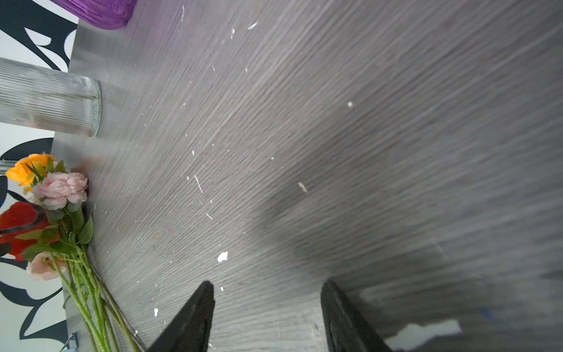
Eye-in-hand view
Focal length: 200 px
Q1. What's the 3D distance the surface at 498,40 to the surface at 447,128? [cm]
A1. 2.7

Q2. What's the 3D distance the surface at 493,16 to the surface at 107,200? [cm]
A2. 40.5

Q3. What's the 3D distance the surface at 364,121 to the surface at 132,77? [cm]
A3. 26.2

